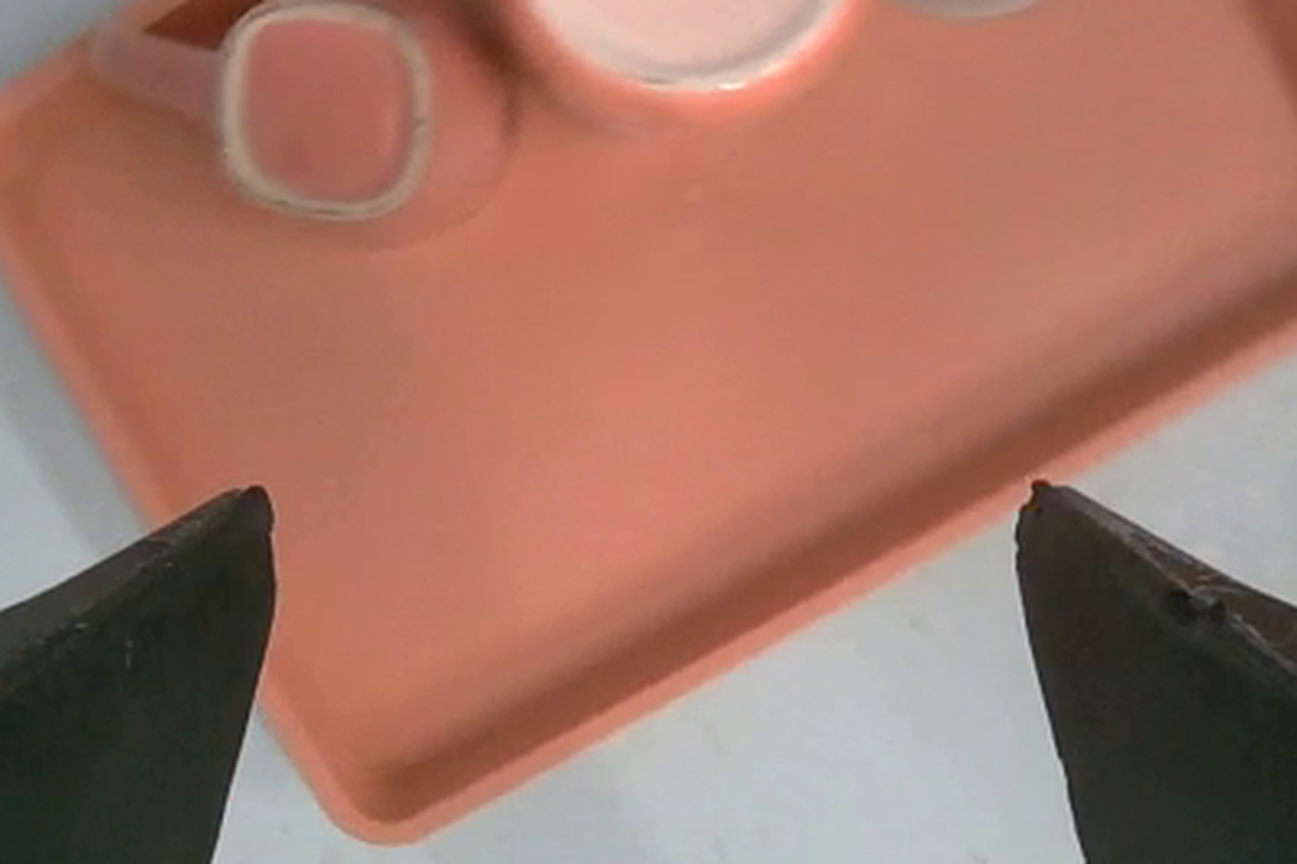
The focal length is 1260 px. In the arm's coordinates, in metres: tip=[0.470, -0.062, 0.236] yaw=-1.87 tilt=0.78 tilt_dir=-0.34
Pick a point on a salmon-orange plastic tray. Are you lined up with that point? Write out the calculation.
Salmon-orange plastic tray: at (580, 444)
Going straight down, the gripper lands at: (616, 353)
Offset right in the picture ≈ -0.010 m
Offset up in the picture ≈ -0.026 m
Picture right, in the arm's axes = (cos(yaw), sin(yaw)) = (cos(-1.87), sin(-1.87)) = (-0.295, -0.956)
Picture up, in the arm's axes = (-sin(yaw), cos(yaw)) = (0.956, -0.295)
Move = offset right * picture right + offset up * picture up = -0.010 * (-0.295, -0.956) + (-0.026) * (0.956, -0.295) = (-0.022, 0.017) m
New position = tip + move = (0.470, -0.062) + (-0.022, 0.017) = (0.448, -0.045) m
Length of the move = sqrt((-0.022)^2 + 0.017^2) = 0.028 m
Lined up (within 0.02 m)? 0.028 >= 0.02, so no
